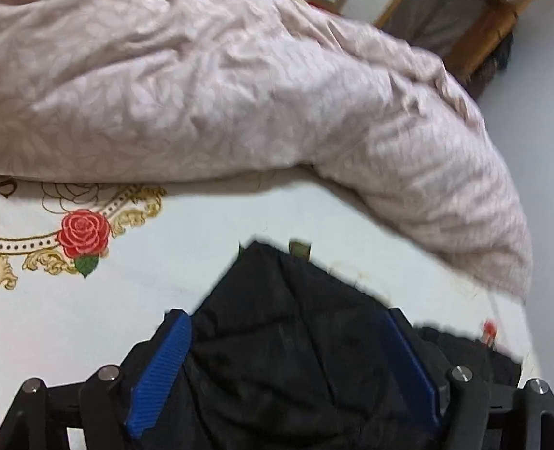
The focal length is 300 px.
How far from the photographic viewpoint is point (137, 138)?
0.882 feet

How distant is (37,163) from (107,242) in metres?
0.12

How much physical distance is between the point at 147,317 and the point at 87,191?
0.567 feet

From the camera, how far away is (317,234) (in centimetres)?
45.2

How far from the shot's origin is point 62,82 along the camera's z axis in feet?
0.65

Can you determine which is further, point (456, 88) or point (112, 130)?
point (456, 88)

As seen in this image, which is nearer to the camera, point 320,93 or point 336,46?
point 320,93

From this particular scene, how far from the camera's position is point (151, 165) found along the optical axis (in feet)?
1.02

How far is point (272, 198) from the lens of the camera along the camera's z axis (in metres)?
0.46

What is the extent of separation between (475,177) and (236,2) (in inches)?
21.66

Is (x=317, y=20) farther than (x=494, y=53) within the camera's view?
No

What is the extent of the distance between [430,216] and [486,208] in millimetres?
155

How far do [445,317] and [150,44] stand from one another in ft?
2.04

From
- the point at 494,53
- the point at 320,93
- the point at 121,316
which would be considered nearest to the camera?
the point at 121,316

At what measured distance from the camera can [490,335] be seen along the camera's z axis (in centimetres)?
50.6

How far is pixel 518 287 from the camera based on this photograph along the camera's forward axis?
1.967 ft

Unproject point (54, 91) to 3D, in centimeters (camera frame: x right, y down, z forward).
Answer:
(-20.5, -12.4, 19.5)

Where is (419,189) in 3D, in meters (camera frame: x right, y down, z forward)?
(0.259, -0.066, 0.496)

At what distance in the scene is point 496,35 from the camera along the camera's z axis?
4.342 feet

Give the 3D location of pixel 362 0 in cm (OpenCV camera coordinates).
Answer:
(71.1, -190.5, 190.7)

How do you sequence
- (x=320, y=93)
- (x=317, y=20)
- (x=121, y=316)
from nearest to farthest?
(x=121, y=316) → (x=320, y=93) → (x=317, y=20)

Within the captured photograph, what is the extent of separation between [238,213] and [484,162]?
1.727 ft

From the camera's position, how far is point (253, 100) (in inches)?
12.59
